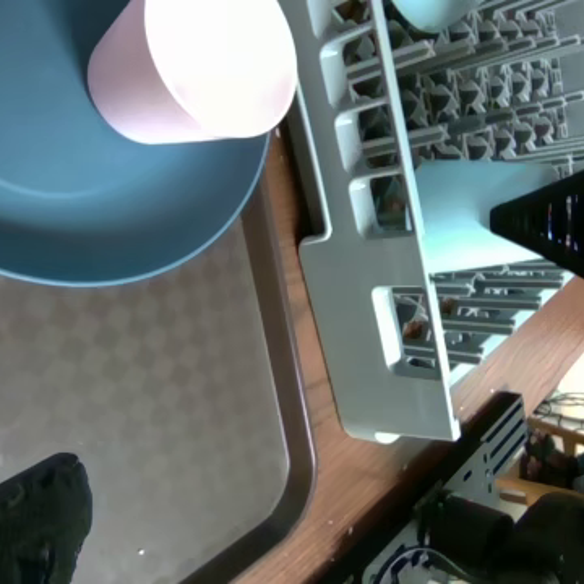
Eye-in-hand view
The distance from the camera to the pink cup at pixel column 192, row 75 is twenty-one centimetres.
The sideways and vertical offset from the gripper's axis to the pink cup at pixel column 192, row 75 is six centimetres left and six centimetres up.
